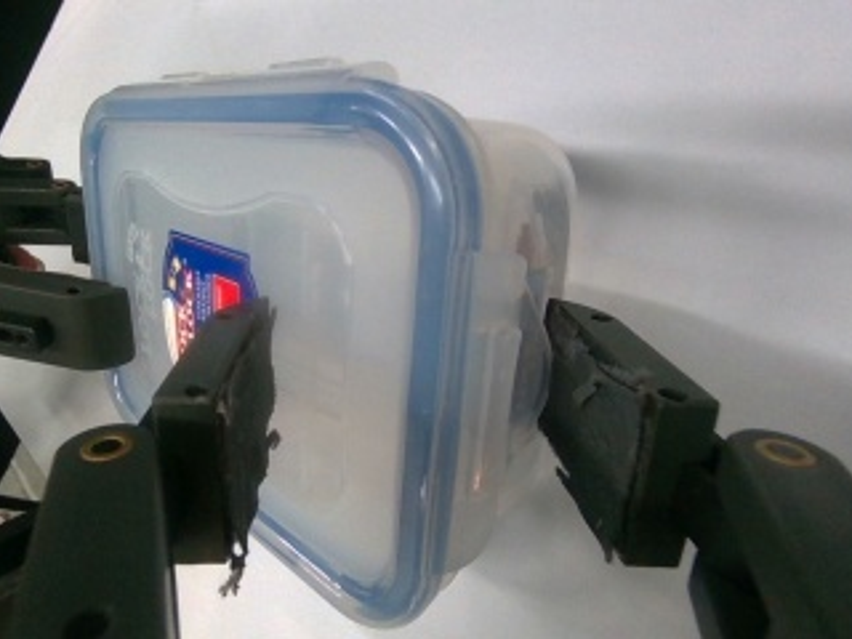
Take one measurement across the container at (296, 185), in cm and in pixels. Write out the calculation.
True size ≈ 8.1 cm
Opposite edges: (328, 67), (328, 597)
Size in the image = 597 - 67 = 530 px
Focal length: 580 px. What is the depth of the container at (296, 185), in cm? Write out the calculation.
Depth = focal length * true size / size in the image = 580 * 8.1 / 530 = 8.9 cm
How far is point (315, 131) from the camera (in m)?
0.081
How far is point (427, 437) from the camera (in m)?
0.077
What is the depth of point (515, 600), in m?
0.125
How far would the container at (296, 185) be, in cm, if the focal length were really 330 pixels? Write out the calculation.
Depth = focal length * true size / size in the image = 330 * 8.1 / 530 = 5.0 cm
